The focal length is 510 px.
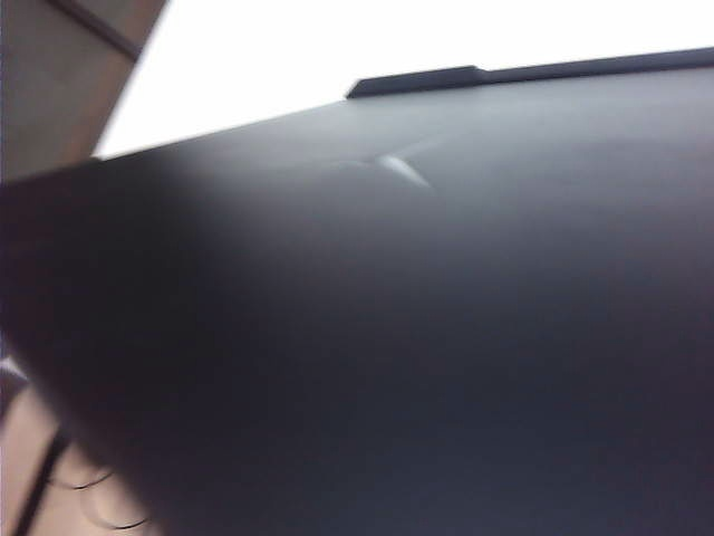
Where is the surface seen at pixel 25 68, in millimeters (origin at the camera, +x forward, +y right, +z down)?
(2225, -1484, -867)

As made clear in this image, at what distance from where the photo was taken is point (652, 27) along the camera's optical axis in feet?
0.82

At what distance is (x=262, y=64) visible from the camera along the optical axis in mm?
493

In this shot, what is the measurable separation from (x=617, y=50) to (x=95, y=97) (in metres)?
2.67

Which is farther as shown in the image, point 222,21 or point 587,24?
point 222,21

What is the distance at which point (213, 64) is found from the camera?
0.57 m

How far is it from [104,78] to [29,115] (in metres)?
0.37

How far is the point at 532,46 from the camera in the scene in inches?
11.52

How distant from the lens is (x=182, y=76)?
24.01 inches

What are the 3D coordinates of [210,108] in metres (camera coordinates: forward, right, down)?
(0.530, -0.159, -0.164)

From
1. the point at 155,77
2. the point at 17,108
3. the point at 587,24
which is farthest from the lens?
the point at 17,108

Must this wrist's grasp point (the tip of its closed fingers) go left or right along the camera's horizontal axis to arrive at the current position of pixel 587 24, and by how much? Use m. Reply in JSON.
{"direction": "right", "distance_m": 0.130}

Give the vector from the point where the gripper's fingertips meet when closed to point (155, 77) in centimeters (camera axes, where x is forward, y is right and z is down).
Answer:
(56.8, -26.1, -28.3)

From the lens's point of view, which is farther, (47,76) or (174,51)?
(47,76)

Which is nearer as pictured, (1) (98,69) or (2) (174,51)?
(2) (174,51)

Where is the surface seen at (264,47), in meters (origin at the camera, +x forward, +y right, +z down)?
(0.503, -0.097, -0.216)

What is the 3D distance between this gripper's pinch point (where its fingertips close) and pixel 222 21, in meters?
0.61

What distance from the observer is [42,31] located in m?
2.20

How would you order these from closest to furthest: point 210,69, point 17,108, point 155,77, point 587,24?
point 587,24, point 210,69, point 155,77, point 17,108

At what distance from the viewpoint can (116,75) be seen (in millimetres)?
2431

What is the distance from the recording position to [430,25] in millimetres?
357

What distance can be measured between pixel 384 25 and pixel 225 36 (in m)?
0.26

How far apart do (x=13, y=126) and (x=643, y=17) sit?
2713mm

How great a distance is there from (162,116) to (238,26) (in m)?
0.14

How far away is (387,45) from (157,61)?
0.43 m

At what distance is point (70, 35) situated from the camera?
2269 mm
